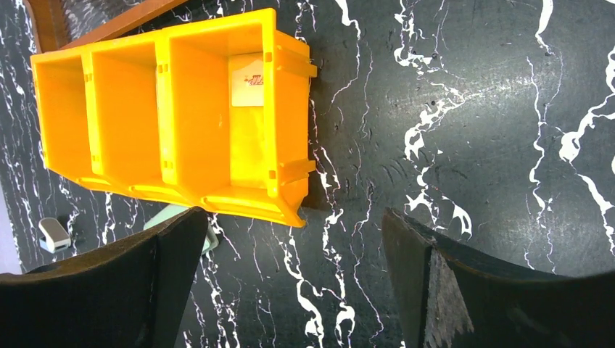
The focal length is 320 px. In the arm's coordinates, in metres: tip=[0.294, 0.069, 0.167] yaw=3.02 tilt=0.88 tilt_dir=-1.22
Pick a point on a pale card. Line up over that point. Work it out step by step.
Pale card: pixel (250, 80)
Going straight down, the gripper lands at: (381, 178)
Error right in the image ≈ -0.138 m
Error up in the image ≈ 0.098 m
Image right, in the arm's axes = (cos(yaw), sin(yaw)) = (cos(3.02), sin(3.02)) = (-0.993, 0.121)
Image up, in the arm's axes = (-sin(yaw), cos(yaw)) = (-0.121, -0.993)
Move = error right × image right + error up × image up = -0.138 × (-0.993, 0.121) + 0.098 × (-0.121, -0.993) = (0.125, -0.114) m
Target = tip + move = (0.294, 0.069) + (0.125, -0.114) = (0.419, -0.045) m
Distance to move = √(0.125² + (-0.114)²) = 0.169 m
Lined up before the move (within 0.02 m)? 0.169 ≥ 0.02, so no
